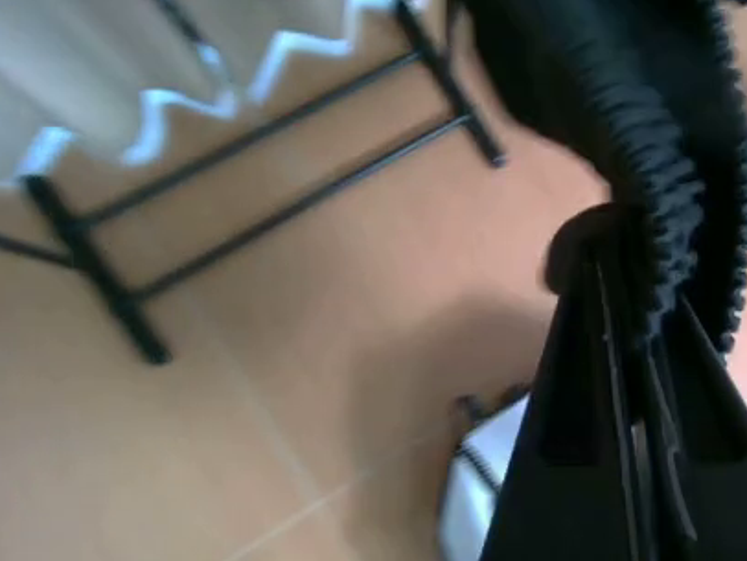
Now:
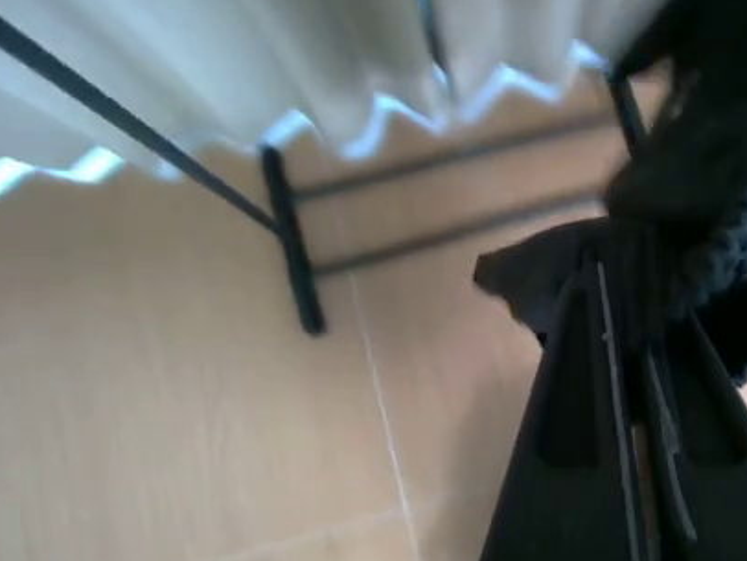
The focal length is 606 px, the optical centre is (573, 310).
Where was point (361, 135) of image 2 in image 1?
[139, 137]
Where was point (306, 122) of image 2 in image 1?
[66, 137]
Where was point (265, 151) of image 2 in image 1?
[30, 182]
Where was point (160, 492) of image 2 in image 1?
out of view
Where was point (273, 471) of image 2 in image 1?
[162, 512]
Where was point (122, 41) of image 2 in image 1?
out of view
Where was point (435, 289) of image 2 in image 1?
[277, 279]
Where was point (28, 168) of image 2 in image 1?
out of view
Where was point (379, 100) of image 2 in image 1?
[148, 96]
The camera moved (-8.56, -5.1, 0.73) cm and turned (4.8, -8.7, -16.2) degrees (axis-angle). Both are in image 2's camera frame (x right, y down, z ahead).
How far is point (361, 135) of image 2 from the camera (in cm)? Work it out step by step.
In image 1: (139, 137)
Lens distortion: small
With the camera's turn undone = (139, 137) rotated by (-4.8, 8.7, 16.2) degrees = (323, 113)
Parallax in x = 323 - 361 = -38 px
Pixels from centre = 323 - 573 = -250 px
Depth = (focal length × move right - pixels from centre × move ahead) / parallax = (606 × (-8.56) - (-250) × 0.73) / (-38) = (-5187.36 - (-182.5)) / (-38) = -5004.86 / (-38) = 131.7 cm
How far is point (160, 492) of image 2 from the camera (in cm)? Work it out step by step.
In image 1: out of view, so can't triangulate
Estimated depth ≈ 116.2 cm
